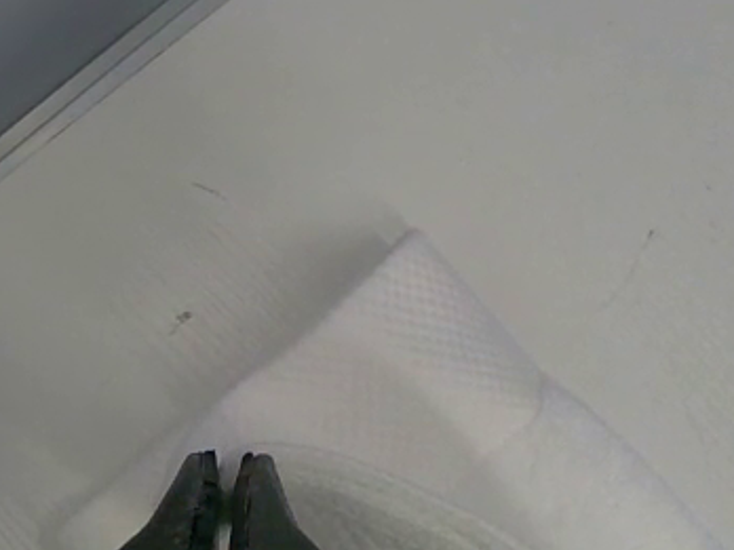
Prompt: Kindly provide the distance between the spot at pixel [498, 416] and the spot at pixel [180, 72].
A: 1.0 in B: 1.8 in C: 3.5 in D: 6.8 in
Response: D

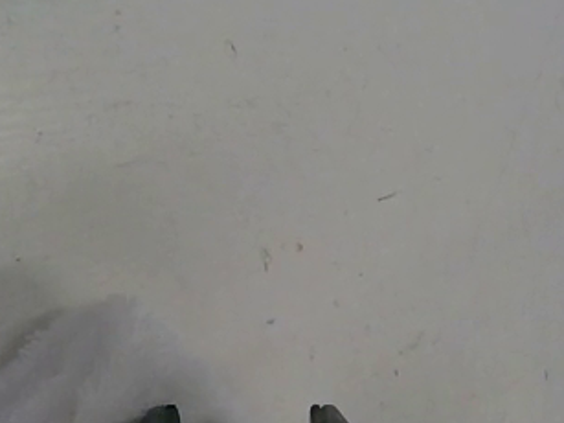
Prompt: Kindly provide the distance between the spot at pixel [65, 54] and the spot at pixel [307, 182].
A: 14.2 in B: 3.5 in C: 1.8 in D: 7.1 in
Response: B

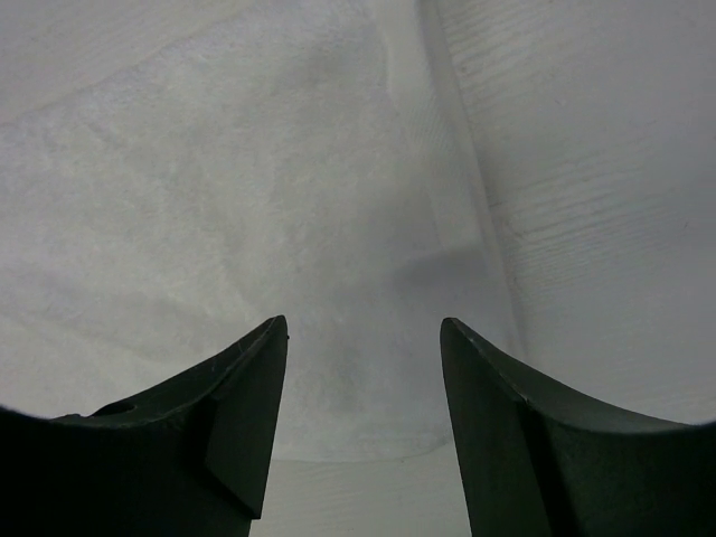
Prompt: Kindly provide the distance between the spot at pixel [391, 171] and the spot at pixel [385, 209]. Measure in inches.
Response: 0.7 in

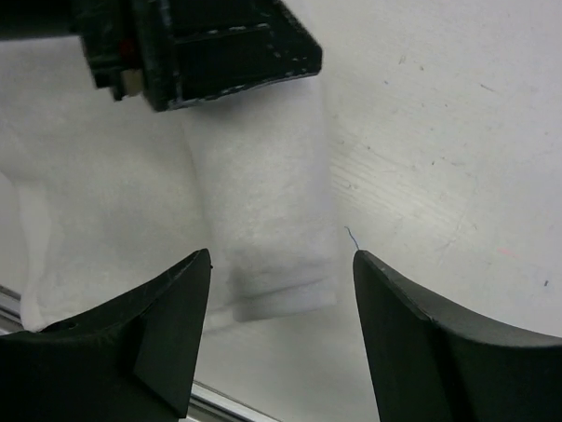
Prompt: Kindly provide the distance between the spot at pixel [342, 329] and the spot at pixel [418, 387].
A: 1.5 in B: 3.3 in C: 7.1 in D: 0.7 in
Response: C

